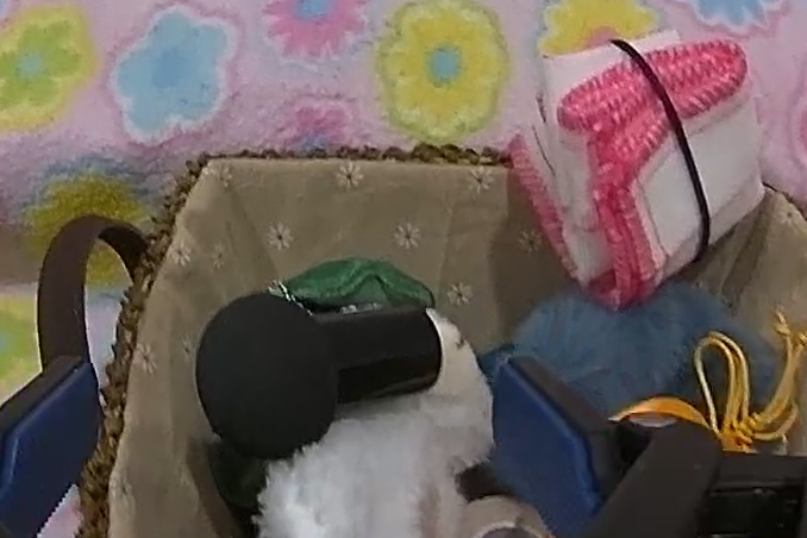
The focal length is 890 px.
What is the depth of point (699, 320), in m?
0.277
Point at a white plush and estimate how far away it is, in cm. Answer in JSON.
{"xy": [355, 486], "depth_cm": 19.0}
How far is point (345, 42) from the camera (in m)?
0.331
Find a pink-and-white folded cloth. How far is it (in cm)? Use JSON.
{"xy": [638, 154], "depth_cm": 25.5}
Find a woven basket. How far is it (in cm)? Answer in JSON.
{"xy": [164, 273], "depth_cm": 26.8}
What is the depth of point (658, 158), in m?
0.259
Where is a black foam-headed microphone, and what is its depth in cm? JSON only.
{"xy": [281, 380], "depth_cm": 19.0}
